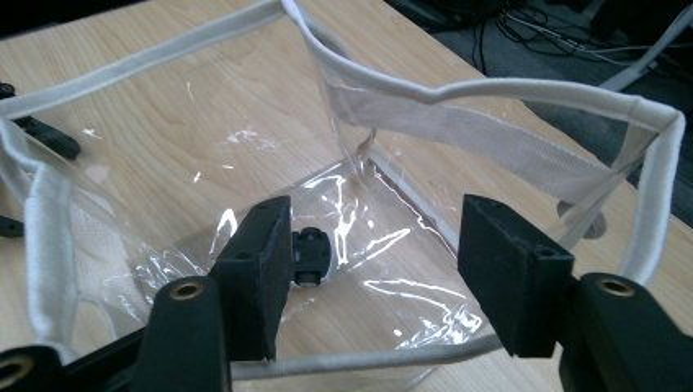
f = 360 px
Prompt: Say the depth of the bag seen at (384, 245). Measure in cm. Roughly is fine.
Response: 31cm.

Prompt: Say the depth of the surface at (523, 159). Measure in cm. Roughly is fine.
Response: 19cm.

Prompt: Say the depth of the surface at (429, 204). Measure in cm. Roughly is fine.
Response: 34cm.

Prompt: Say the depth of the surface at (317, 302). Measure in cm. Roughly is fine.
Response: 28cm.

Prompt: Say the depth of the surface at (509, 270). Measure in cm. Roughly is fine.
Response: 8cm.

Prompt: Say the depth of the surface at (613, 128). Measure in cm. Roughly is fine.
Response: 136cm.

